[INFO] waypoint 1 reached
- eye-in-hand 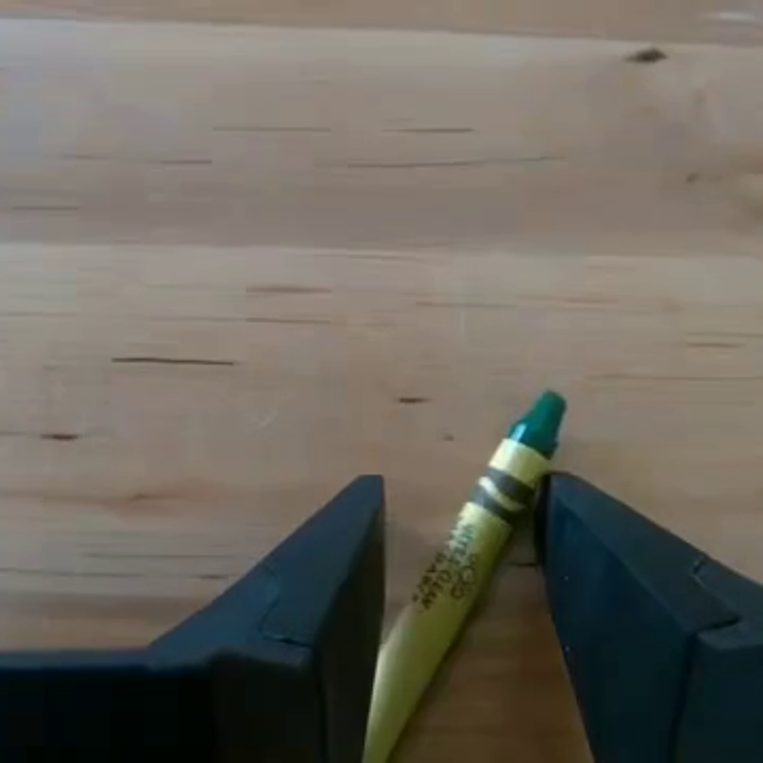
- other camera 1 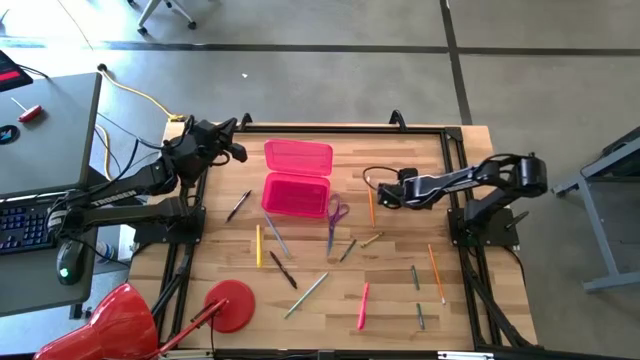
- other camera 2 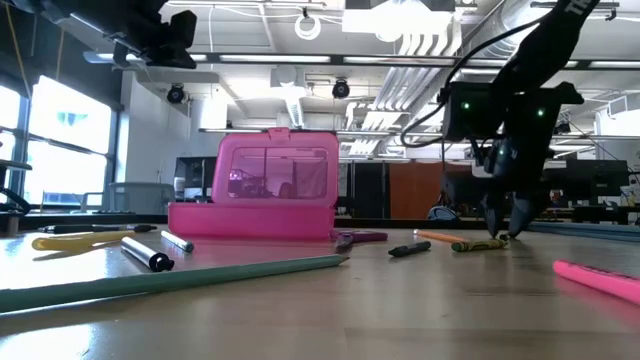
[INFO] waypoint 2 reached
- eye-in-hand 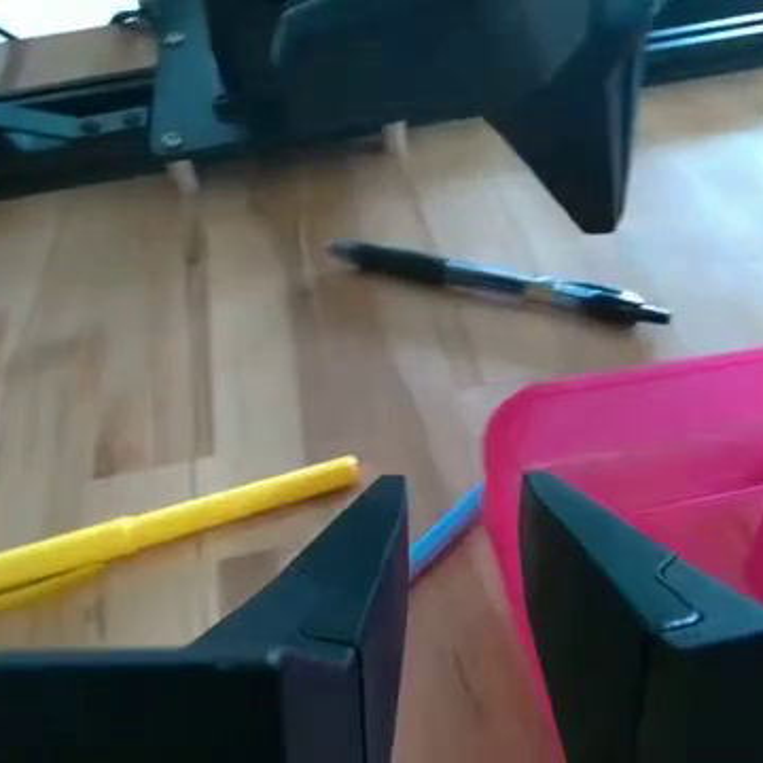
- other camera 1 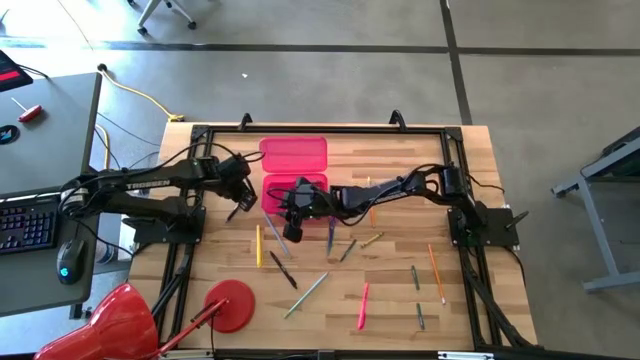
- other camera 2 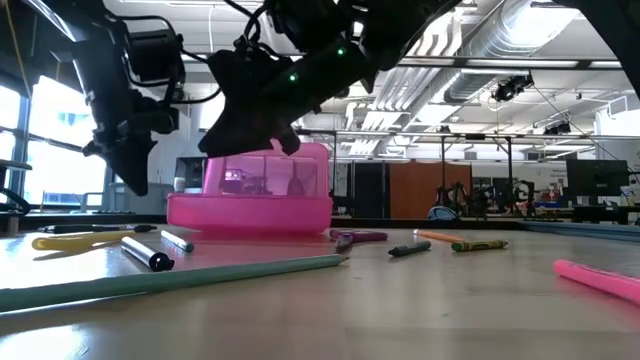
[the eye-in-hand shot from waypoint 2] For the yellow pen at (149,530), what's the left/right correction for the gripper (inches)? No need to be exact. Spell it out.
left four inches
